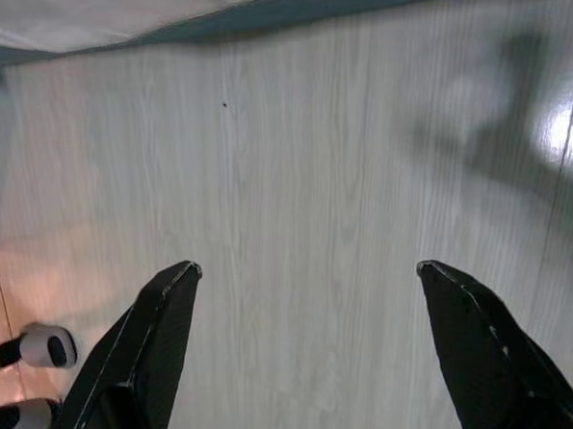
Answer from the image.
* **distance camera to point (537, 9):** 0.356 m
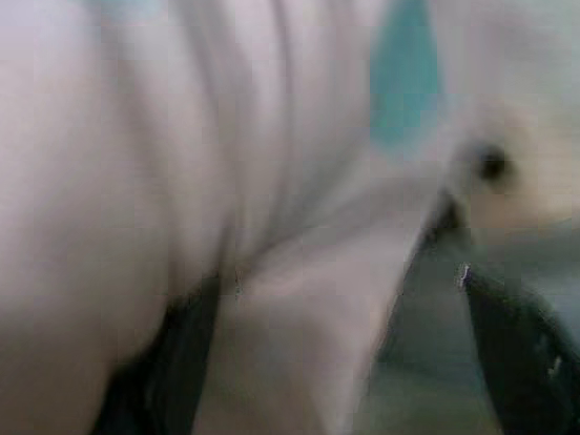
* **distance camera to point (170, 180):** 0.075 m
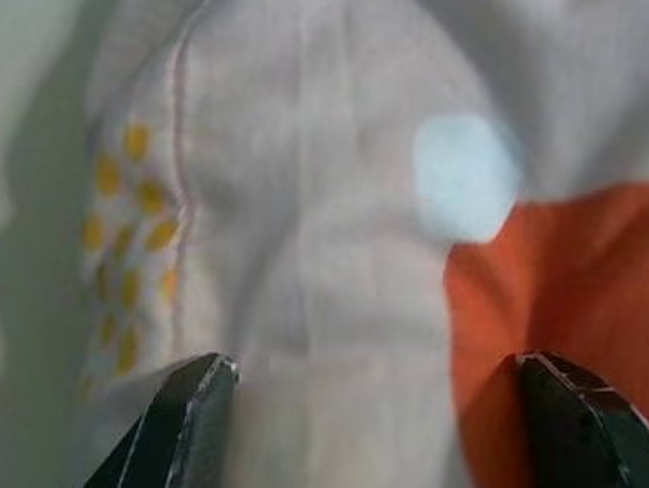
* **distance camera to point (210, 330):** 0.109 m
